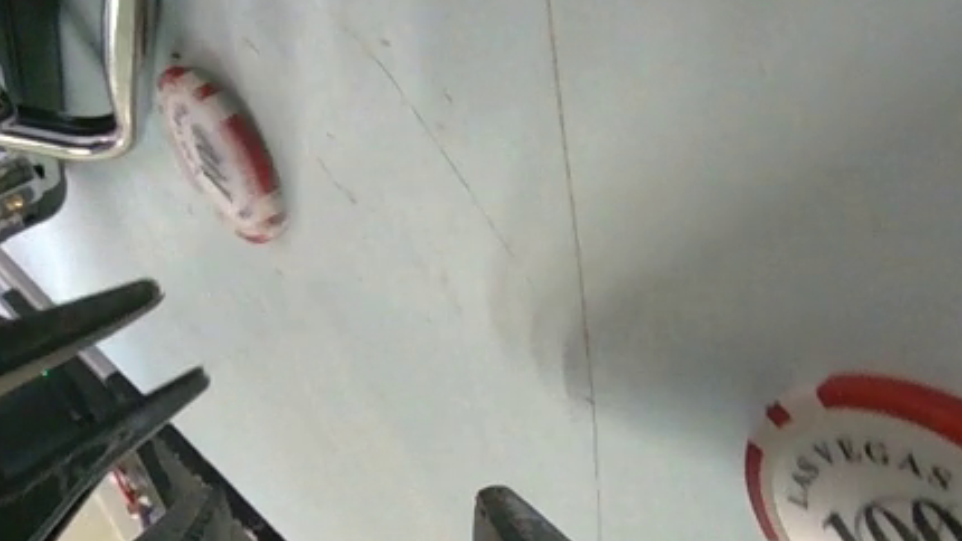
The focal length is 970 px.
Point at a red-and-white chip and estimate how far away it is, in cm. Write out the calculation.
Location: (222, 157)
Endpoints: (166, 70), (277, 235)
Apparent size = √((277 − 166)² + (235 − 70)²) = 199 px
True size ≈ 4.0 cm
Depth = focal length × true size / apparent size = 970 × 4.0 / 199 = 19.5 cm
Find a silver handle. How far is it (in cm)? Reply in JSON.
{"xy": [50, 135], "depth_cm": 23.3}
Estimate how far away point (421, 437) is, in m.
0.20
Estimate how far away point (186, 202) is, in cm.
24.4
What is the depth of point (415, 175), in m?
0.15
